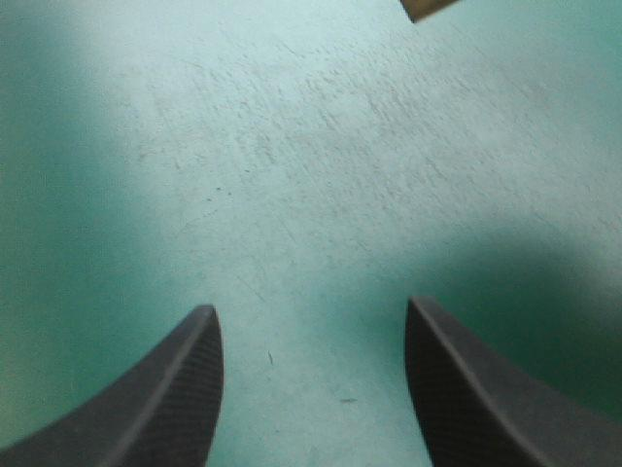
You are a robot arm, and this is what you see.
Q: Checking: how far is the point at (495, 385) from my camera right now? Round it.
A: The camera is separated from the point at (495, 385) by 8 cm.
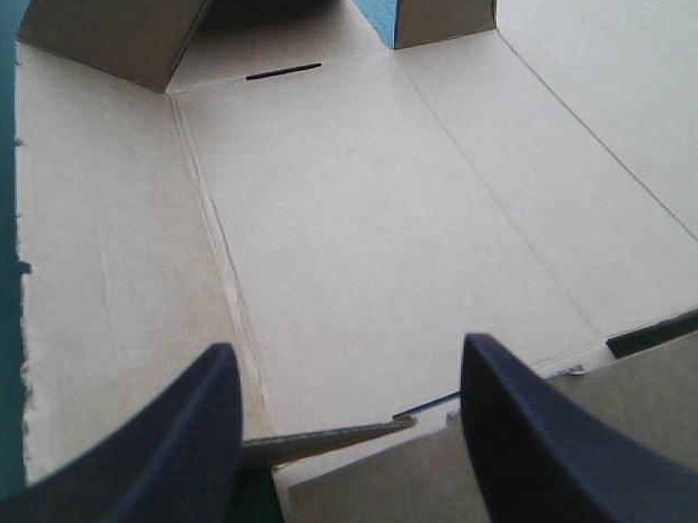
Q: Checking: how far is the point at (448, 126) from my camera right now? Round it.
A: The camera is separated from the point at (448, 126) by 39 cm.
